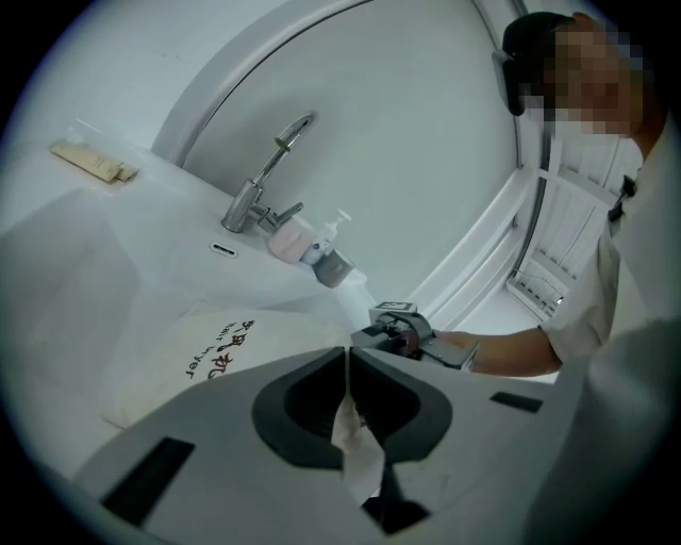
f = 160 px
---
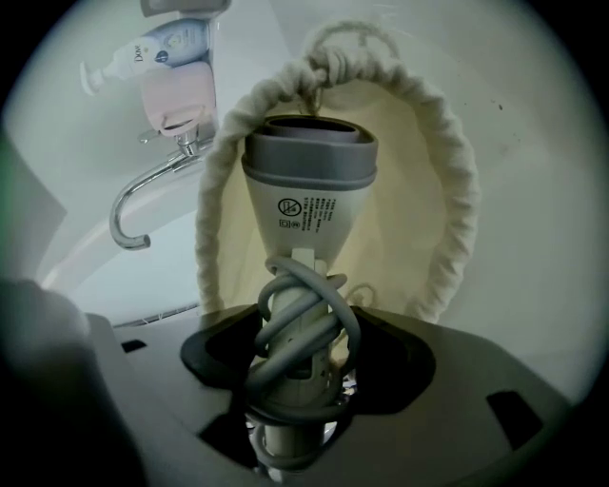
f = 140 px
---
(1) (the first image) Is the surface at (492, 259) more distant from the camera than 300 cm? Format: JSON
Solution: {"answer": false}
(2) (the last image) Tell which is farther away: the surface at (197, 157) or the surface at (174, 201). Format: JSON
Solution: {"answer": "surface at (174, 201)"}
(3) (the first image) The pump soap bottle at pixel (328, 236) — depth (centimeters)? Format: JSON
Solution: {"answer_cm": 40.1}
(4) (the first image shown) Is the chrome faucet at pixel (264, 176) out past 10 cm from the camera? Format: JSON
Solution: {"answer": true}
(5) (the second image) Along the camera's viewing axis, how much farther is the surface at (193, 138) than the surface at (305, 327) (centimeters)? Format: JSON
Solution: {"answer_cm": 11.4}
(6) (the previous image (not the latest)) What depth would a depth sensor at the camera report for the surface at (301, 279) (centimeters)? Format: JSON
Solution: {"answer_cm": 38.9}
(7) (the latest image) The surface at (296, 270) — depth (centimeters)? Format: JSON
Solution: {"answer_cm": 7.3}
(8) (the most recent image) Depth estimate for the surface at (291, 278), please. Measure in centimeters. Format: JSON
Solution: {"answer_cm": 7.4}
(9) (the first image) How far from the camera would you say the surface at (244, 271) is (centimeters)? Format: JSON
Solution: {"answer_cm": 30.0}
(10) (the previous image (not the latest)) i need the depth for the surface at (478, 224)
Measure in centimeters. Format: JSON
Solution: {"answer_cm": 114.1}
